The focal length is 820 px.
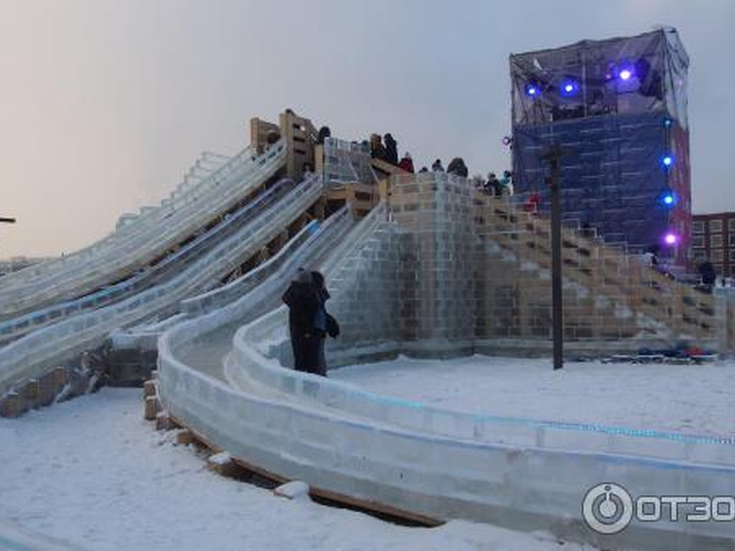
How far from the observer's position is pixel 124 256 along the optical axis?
19514 millimetres

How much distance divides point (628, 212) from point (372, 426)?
19320 millimetres

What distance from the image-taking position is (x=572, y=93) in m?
26.4

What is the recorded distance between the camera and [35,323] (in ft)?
50.3

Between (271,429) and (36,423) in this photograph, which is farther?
(36,423)

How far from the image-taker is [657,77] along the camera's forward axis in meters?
24.9

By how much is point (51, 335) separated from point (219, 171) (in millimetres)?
10968

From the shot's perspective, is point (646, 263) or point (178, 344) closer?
point (178, 344)

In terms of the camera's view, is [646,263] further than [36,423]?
Yes

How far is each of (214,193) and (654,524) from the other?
1865 centimetres

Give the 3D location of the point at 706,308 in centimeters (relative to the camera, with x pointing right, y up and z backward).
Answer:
(752, -74, -1840)

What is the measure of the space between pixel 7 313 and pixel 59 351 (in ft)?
10.0

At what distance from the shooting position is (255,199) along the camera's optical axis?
23.2m

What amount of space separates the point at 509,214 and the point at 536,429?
562 inches

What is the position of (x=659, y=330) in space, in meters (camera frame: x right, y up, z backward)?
(6.62, -1.24, -18.79)

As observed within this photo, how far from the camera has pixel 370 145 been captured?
85.5 feet

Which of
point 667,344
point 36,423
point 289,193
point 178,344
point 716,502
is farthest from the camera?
point 289,193

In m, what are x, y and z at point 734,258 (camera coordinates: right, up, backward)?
(28.65, 1.34, -64.92)

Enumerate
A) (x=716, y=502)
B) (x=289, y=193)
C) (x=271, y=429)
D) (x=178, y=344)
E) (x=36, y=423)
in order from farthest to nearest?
(x=289, y=193) > (x=178, y=344) > (x=36, y=423) > (x=271, y=429) > (x=716, y=502)

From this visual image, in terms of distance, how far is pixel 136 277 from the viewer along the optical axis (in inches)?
732

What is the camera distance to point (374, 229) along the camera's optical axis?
65.2 ft

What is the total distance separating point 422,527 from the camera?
6658 mm

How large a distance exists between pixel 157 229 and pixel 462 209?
7.90 meters
